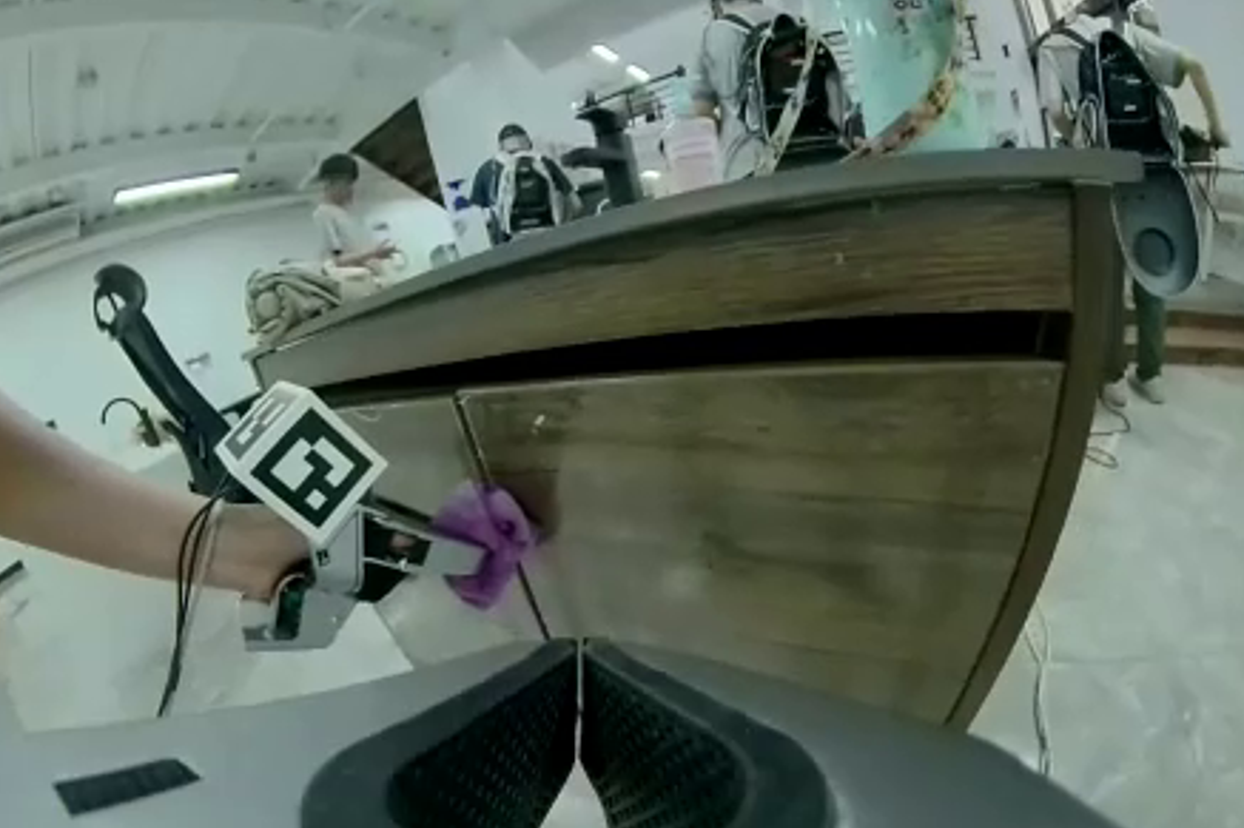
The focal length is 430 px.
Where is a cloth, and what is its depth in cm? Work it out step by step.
Position in the image: (493, 539)
Edge pixels: (444, 505), (515, 576)
Apparent size = sqrt((515 - 444)^2 + (576 - 505)^2) = 100 px
Actual size ≈ 7.9 cm
Distance from the camera = focal length * actual size / apparent size = 430 * 7.9 / 100 = 34.0 cm
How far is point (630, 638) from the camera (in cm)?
35.6
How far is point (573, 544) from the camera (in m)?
0.335
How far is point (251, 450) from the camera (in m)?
0.205
